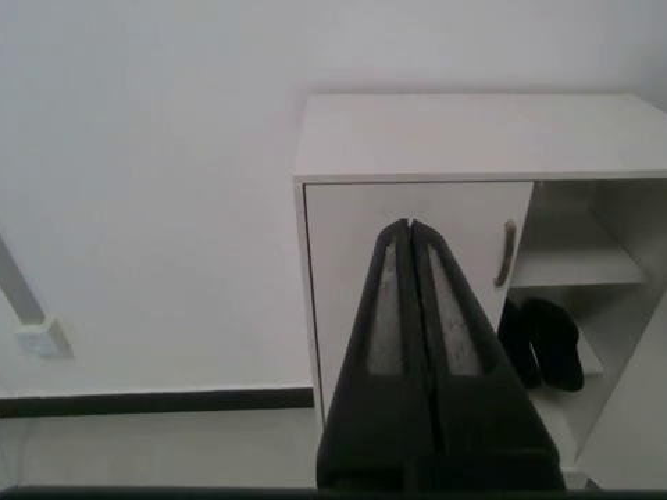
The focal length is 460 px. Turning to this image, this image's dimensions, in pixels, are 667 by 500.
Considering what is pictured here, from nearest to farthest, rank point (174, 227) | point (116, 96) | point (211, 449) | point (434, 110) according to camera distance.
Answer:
point (434, 110)
point (116, 96)
point (174, 227)
point (211, 449)

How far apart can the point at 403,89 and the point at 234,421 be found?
2.964 feet

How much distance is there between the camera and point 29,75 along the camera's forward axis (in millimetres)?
755

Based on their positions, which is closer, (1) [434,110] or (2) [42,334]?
(1) [434,110]

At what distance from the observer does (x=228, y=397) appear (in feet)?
3.82

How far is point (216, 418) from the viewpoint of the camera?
118.1cm

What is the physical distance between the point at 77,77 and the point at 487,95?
66.6 cm

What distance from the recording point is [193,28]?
0.71 m

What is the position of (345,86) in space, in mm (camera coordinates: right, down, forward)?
(20, -273, 761)

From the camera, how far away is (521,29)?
71.6 centimetres

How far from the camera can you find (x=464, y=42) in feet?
2.38

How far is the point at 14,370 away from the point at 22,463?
0.23 m

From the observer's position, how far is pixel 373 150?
1.763 ft

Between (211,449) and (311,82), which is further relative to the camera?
(211,449)

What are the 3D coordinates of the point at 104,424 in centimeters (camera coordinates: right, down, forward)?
(-57.9, 44.4, 118.3)

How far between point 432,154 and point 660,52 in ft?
1.80

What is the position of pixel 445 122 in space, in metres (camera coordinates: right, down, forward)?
(0.155, -0.176, 0.616)

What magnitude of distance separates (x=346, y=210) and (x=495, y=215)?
0.18 m

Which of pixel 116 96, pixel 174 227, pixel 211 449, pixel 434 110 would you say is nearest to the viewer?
pixel 434 110

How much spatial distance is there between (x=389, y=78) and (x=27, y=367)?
3.456ft

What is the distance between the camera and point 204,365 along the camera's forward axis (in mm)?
1118

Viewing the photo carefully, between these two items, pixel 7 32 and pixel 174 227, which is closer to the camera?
pixel 7 32

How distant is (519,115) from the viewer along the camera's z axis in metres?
0.64
